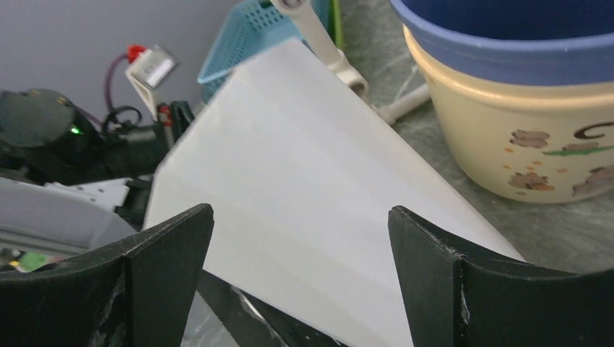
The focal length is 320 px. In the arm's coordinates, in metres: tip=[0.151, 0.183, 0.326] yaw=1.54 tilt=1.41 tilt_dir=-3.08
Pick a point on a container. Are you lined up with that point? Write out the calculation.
Container: pixel (529, 133)
Where the gripper would land, going straight down: (364, 253)
Error right in the image ≈ 0.123 m
Error up in the image ≈ 0.085 m
Image right, in the arm's axes = (cos(yaw), sin(yaw)) = (cos(1.54), sin(1.54)) = (0.031, 1.000)
Image up, in the arm's axes = (-sin(yaw), cos(yaw)) = (-1.000, 0.031)
Move = error right × image right + error up × image up = 0.123 × (0.031, 1.000) + 0.085 × (-1.000, 0.031) = (-0.081, 0.126) m
New position = tip + move = (0.151, 0.183) + (-0.081, 0.126) = (0.070, 0.309) m
Distance to move = √((-0.081)² + 0.126²) = 0.150 m
Lined up (within 0.02 m)? 0.150 ≥ 0.02, so no
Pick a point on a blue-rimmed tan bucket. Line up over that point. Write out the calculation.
Blue-rimmed tan bucket: pixel (515, 57)
Where the gripper would land, going straight down: (364, 253)
Error right in the image ≈ 0.112 m
Error up in the image ≈ 0.078 m
Image right, in the arm's axes = (cos(yaw), sin(yaw)) = (cos(1.54), sin(1.54)) = (0.031, 1.000)
Image up, in the arm's axes = (-sin(yaw), cos(yaw)) = (-1.000, 0.031)
Move = error right × image right + error up × image up = 0.112 × (0.031, 1.000) + 0.078 × (-1.000, 0.031) = (-0.075, 0.114) m
New position = tip + move = (0.151, 0.183) + (-0.075, 0.114) = (0.076, 0.297) m
Distance to move = √((-0.075)² + 0.114²) = 0.136 m
Lined up to begin with (within 0.02 m)? 0.136 ≥ 0.02, so no
